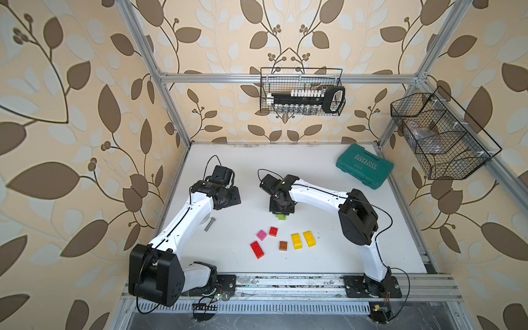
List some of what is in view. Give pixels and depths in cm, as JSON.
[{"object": "green plastic tool case", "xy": [366, 167], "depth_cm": 105.1}, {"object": "yellow lego brick", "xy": [298, 245], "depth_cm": 84.6}, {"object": "aluminium base rail", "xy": [256, 294], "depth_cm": 74.3}, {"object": "small red lego brick", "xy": [273, 231], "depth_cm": 87.1}, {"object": "orange lego brick", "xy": [283, 245], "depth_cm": 83.5}, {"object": "steel bolt", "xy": [212, 219], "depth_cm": 91.5}]
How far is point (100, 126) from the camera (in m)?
0.654
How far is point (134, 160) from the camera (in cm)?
79.9
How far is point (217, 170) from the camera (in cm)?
65.8
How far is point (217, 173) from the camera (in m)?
0.655
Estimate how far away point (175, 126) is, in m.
1.133
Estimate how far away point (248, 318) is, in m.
0.701
